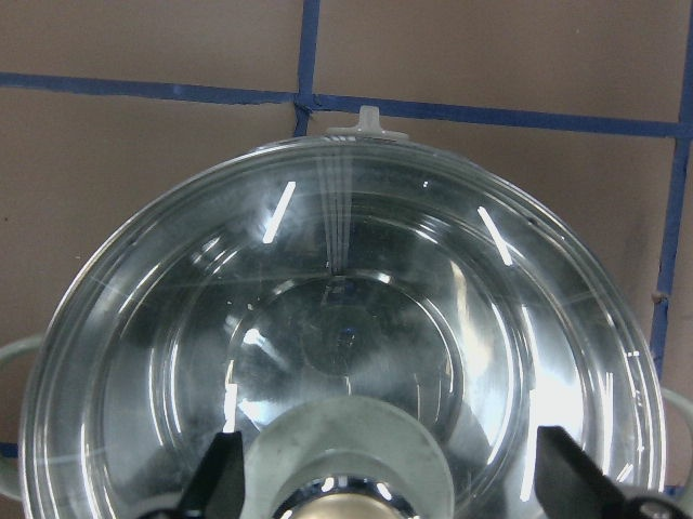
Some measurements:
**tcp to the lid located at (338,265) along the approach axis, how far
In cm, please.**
12.4cm

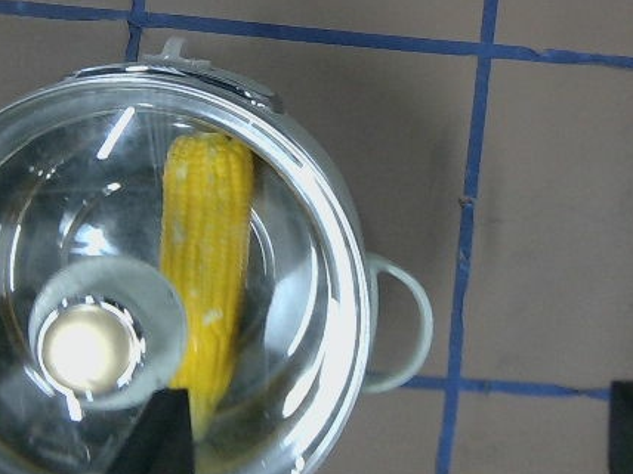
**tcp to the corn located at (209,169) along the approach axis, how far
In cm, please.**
22.2cm

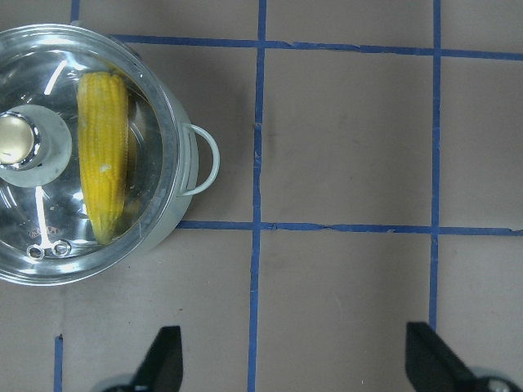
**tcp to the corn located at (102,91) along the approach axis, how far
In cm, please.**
24.7cm

